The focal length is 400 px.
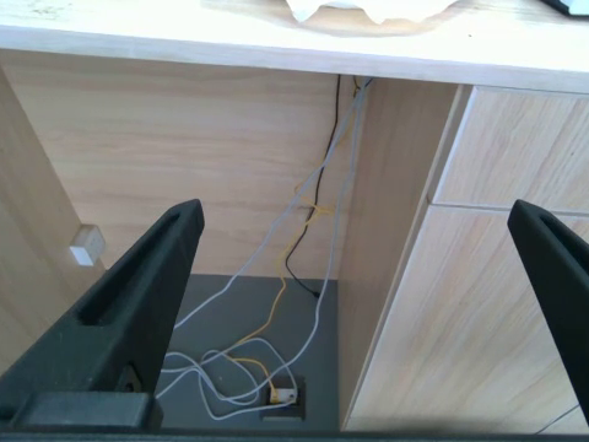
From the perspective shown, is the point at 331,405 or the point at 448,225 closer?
the point at 448,225

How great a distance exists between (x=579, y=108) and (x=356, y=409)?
69.6cm

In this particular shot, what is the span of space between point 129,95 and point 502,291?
0.823 metres

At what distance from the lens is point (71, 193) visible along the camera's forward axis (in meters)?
1.135

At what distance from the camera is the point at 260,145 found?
3.190 feet

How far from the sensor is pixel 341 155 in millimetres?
965

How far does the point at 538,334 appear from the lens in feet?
1.693

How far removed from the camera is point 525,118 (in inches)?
11.06

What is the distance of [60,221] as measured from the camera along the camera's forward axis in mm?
1107

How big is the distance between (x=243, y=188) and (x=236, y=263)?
32.1cm

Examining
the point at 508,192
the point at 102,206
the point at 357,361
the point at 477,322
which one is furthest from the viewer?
the point at 102,206

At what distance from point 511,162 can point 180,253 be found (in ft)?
0.936

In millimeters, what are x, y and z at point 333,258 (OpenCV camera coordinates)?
(122, 116, 1246)

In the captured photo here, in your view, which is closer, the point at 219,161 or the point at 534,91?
the point at 534,91

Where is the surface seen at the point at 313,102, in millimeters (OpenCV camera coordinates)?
(43, -252, 878)

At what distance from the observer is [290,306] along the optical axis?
125.9 cm

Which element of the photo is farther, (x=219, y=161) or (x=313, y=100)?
(x=219, y=161)

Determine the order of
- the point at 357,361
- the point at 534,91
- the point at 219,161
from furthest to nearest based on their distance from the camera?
the point at 219,161 > the point at 357,361 > the point at 534,91

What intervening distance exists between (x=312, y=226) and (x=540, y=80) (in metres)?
0.903

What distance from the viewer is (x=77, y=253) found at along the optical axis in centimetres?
116.1

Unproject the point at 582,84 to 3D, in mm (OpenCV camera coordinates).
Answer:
(198, -94, 266)

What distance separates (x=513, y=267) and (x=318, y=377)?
2.711 feet

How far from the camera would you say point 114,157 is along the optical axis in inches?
40.84
